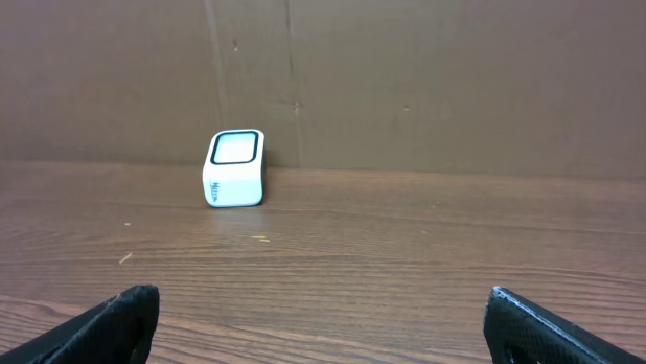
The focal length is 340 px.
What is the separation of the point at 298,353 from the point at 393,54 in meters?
0.46

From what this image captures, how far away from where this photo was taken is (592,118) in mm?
538

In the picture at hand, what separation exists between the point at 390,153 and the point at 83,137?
0.67 m

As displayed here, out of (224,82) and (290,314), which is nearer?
(290,314)

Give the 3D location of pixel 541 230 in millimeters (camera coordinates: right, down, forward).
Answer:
(288, 64, 447)

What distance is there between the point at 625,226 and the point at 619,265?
100 millimetres

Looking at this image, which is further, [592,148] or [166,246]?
[592,148]

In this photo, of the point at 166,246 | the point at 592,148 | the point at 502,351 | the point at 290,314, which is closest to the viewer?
the point at 502,351

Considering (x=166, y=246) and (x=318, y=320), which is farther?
(x=166, y=246)

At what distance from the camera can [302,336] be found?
31.0 cm

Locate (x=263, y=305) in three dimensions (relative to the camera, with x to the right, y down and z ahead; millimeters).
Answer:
(-60, 126, 345)

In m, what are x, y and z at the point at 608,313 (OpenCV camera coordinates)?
(0.270, 0.124, 0.322)

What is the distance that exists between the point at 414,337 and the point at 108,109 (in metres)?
0.72

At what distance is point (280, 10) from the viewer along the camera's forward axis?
55.6 centimetres

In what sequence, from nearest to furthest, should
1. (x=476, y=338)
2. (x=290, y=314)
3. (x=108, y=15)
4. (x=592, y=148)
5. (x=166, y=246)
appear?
1. (x=476, y=338)
2. (x=290, y=314)
3. (x=166, y=246)
4. (x=592, y=148)
5. (x=108, y=15)

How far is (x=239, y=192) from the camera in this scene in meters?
0.52

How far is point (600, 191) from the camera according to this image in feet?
1.75

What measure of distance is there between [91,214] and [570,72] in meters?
0.78

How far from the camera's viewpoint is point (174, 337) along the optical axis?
312 millimetres

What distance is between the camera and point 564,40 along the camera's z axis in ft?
1.65

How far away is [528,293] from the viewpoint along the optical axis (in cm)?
34.8

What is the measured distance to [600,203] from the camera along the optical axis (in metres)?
0.50

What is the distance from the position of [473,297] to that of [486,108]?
34.3 centimetres
